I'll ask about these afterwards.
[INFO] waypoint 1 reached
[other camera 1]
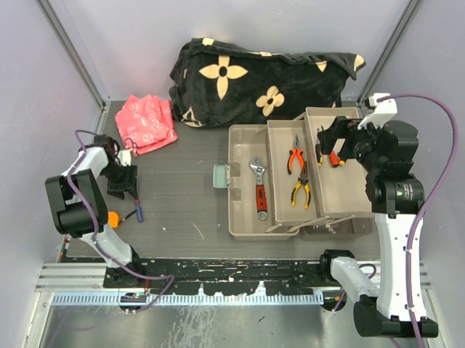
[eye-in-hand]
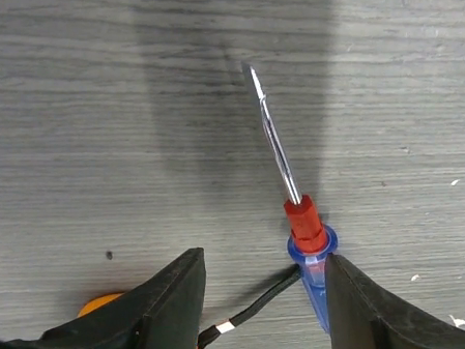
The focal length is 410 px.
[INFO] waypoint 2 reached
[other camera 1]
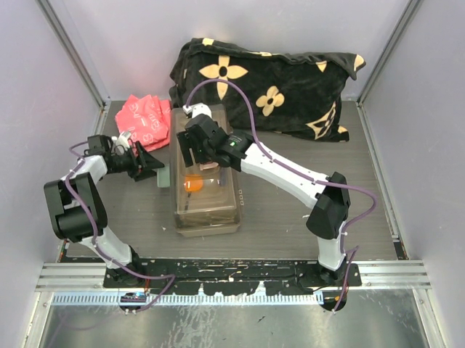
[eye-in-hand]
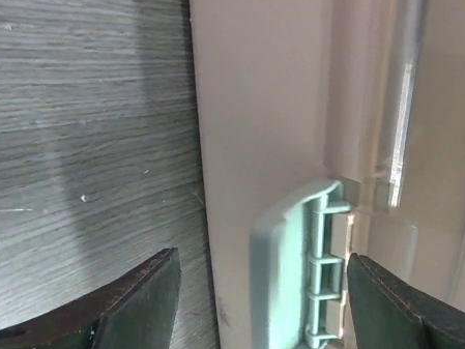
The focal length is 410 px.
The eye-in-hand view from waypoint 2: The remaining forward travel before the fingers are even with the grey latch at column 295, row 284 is 8 mm.
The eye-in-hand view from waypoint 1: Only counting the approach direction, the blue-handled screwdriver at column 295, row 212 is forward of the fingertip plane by 18 mm.
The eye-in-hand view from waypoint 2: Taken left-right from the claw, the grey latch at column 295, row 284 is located 14 mm to the right.
